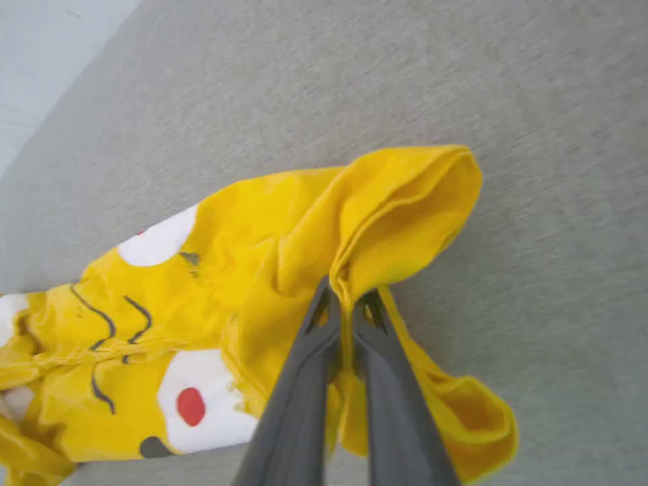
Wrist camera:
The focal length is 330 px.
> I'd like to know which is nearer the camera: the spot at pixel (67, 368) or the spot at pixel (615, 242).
the spot at pixel (615, 242)
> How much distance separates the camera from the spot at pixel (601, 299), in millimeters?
111 millimetres
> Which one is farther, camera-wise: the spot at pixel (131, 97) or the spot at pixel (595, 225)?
the spot at pixel (131, 97)
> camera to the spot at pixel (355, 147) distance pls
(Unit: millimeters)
166 millimetres
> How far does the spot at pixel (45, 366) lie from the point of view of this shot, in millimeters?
262 millimetres
